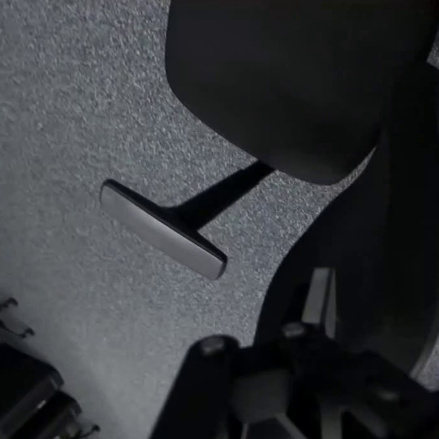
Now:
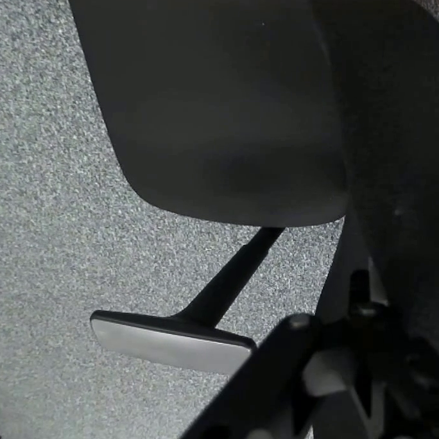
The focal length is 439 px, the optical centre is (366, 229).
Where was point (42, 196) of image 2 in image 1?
[98, 99]
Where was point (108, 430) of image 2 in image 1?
[112, 320]
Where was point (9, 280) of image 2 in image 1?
[53, 167]
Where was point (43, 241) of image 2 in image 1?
[90, 140]
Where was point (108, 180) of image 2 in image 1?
[160, 100]
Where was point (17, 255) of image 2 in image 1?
[64, 147]
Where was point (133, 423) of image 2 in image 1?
[135, 319]
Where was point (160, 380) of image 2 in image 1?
[167, 288]
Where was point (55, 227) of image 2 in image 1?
[104, 130]
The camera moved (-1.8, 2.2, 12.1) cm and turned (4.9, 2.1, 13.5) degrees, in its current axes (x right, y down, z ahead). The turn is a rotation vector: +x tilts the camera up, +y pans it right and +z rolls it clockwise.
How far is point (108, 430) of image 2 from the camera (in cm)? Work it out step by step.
Same point in image 1: (112, 320)
Lens distortion: small
Corrected for the turn = (112, 320) rotated by (-4.9, -2.1, -13.5) degrees = (117, 424)
Disparity in x = 117 - 108 = 9 px, too small to triangulate
Depth by eye: about 240.8 cm
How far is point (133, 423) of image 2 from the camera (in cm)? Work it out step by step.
Same point in image 1: (135, 319)
Lens distortion: small
Corrected for the turn = (135, 319) rotated by (-4.9, -2.1, -13.5) degrees = (141, 417)
Disparity in x = 141 - 133 = 8 px, too small to triangulate
Depth by eye: about 231.2 cm
